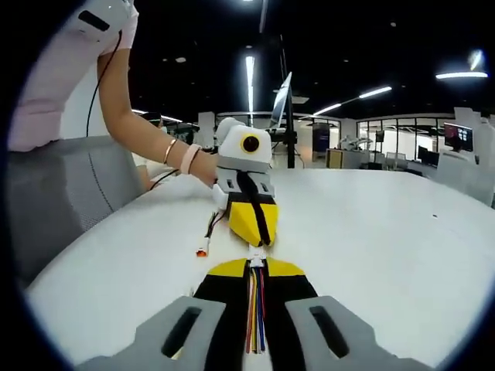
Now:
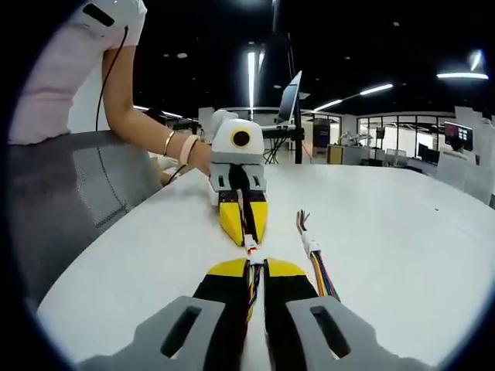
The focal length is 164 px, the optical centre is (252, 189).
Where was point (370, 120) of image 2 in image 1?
[369, 123]
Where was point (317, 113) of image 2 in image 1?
[317, 117]
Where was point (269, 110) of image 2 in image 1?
[268, 115]
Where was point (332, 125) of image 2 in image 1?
[331, 129]
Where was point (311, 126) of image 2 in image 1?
[310, 130]
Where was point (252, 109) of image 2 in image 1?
[252, 114]
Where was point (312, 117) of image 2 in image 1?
[312, 121]
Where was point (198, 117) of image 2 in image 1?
[198, 121]
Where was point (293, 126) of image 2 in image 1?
[283, 129]
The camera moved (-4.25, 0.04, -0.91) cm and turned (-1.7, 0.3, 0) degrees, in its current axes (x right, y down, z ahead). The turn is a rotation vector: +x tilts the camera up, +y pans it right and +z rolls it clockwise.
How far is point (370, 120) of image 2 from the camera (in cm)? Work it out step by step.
Same point in image 1: (369, 123)
Lens distortion: too large to triangulate
Depth by eye ≈ 449.8 cm
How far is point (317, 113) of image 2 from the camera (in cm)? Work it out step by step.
Same point in image 1: (317, 117)
Lens distortion: too large to triangulate
Depth by eye ≈ 474.1 cm
